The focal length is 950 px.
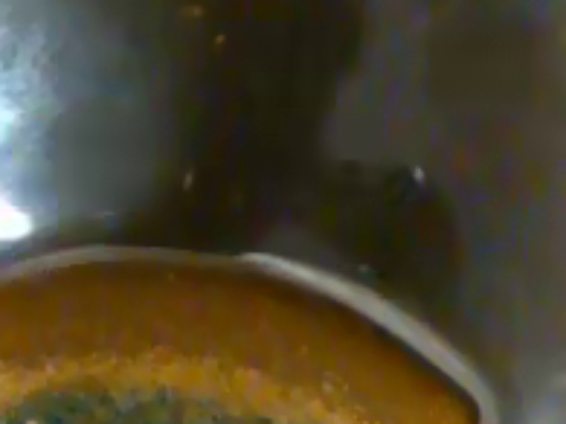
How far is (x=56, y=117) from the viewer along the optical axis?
7.9cm

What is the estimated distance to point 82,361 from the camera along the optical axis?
7.1 centimetres

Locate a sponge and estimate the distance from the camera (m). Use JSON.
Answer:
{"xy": [166, 381], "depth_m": 0.071}

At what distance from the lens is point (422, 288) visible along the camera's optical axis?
0.086 metres

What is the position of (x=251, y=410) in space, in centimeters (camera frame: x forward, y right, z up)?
(7.2, -0.3, -1.5)

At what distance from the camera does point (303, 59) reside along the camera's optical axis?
0.080m

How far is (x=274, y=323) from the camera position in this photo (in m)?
0.078

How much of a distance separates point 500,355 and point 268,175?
0.089ft

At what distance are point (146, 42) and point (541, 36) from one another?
32 mm

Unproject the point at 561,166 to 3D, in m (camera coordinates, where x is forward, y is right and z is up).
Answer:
(0.085, 0.023, 0.004)

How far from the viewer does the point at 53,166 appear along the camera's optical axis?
80mm

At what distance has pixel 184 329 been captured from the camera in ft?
0.244

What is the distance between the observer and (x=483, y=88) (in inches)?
3.24
